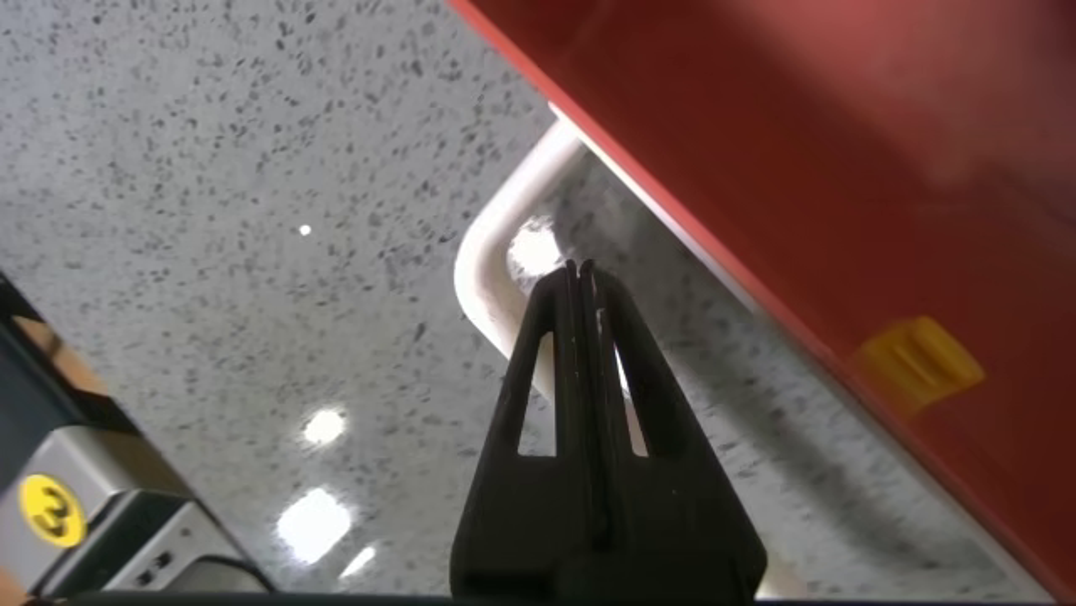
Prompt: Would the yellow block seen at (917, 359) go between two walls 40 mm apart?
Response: Yes

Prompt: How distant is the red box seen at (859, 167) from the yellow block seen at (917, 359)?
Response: Approximately 49 mm

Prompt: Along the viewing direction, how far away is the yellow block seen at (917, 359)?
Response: Approximately 133 mm

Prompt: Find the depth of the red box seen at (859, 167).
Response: Approximately 127 mm

